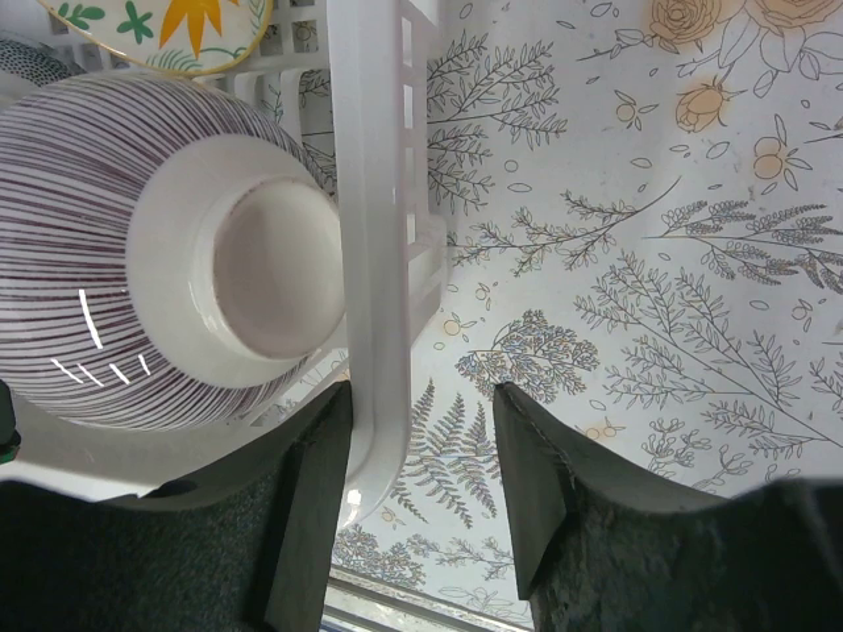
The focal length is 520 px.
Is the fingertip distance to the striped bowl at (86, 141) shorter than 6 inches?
yes
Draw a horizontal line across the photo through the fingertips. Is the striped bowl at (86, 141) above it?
yes
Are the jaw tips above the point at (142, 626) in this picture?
yes
